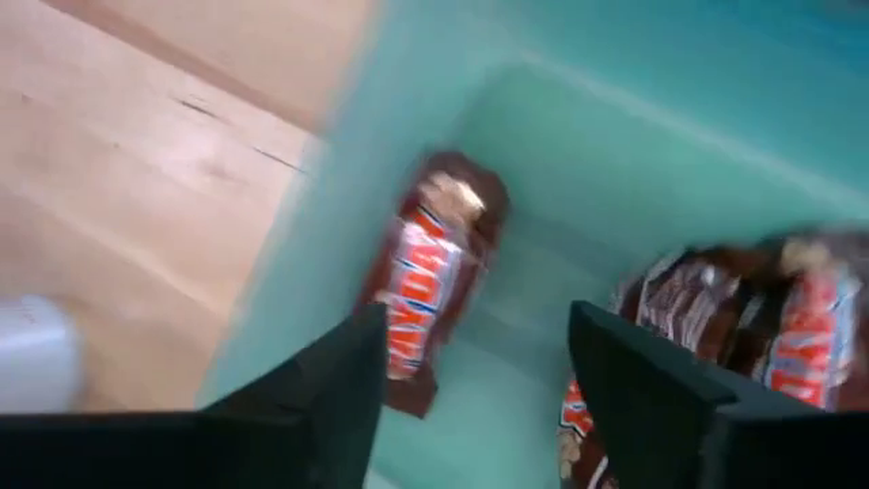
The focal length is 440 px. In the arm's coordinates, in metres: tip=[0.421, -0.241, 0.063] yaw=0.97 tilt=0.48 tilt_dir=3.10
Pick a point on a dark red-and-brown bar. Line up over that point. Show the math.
Dark red-and-brown bar: pixel (428, 279)
Spot straight below the gripper: (514, 301)
Error right in the picture ≈ -0.023 m
Error up in the picture ≈ 0.009 m
Picture right, in the arm's axes = (cos(yaw), sin(yaw)) = (cos(0.97), sin(0.97)) = (0.565, 0.825)
Picture up, in the arm's axes = (-sin(yaw), cos(yaw)) = (-0.825, 0.565)
Move = error right × picture right + error up × picture up = -0.023 × (0.565, 0.825) + 0.009 × (-0.825, 0.565) = (-0.020, -0.014) m
Target = tip + move = (0.421, -0.241) + (-0.020, -0.014) = (0.401, -0.255) m
Distance to move = √((-0.020)² + (-0.014)²) = 0.024 m
Lined up before moving (within 0.02 m)? 0.024 ≥ 0.02, so no
